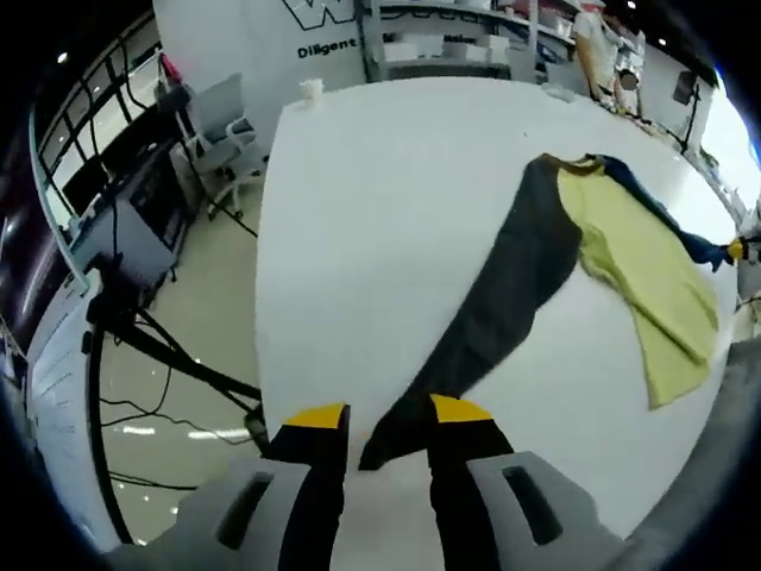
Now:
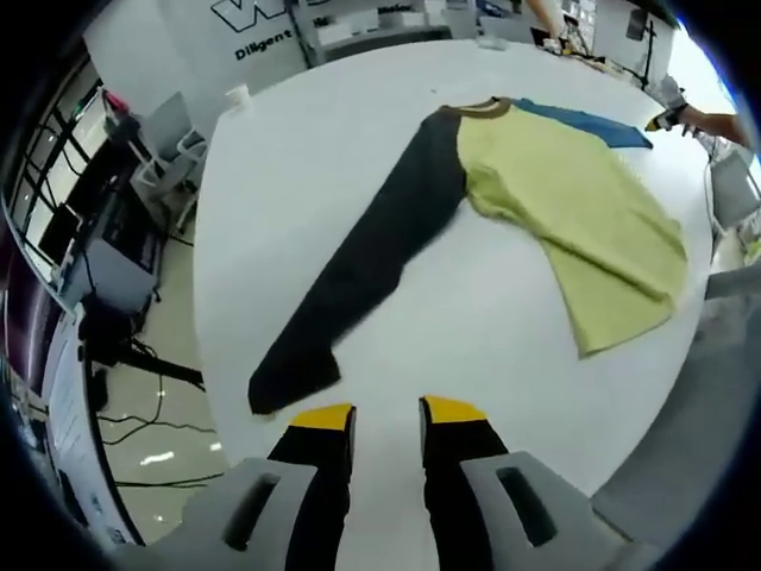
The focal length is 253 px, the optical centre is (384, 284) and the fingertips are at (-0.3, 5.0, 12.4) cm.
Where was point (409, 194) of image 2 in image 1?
[530, 240]
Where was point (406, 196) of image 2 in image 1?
[527, 242]
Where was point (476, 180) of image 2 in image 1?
[587, 240]
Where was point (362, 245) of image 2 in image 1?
[494, 285]
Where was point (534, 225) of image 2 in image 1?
[628, 292]
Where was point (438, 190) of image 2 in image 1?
[553, 242]
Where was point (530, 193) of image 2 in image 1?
[625, 260]
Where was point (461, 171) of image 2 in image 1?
[575, 228]
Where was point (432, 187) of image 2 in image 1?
[547, 237]
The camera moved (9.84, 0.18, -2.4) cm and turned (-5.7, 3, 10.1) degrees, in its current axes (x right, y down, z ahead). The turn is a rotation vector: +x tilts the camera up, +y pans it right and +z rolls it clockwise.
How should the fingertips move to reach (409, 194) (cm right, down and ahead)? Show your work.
In image 1: (530, 240)
Lens distortion: too large to triangulate
Depth by eye ≈ 24.3 cm
Right of the camera ≈ 2.5 cm
Down from the camera ≈ -9.0 cm
Offset = (right, down, depth) - fingertips = (2.5, -9.0, 24.3) - (-0.3, 5.0, 12.4) = (2.8, -14.0, 11.9) cm
Would closing now pinch that exact spot? no
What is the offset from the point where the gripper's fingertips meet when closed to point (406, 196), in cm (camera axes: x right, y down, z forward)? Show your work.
In image 1: (527, 242)
Lens distortion: too large to triangulate
Depth by eye ≈ 24.2 cm
Right of the camera ≈ 2.1 cm
Down from the camera ≈ -8.7 cm
Offset = (right, down, depth) - fingertips = (2.1, -8.7, 24.2) - (-0.3, 5.0, 12.4) = (2.4, -13.7, 11.8) cm
Would closing now pinch that exact spot? no
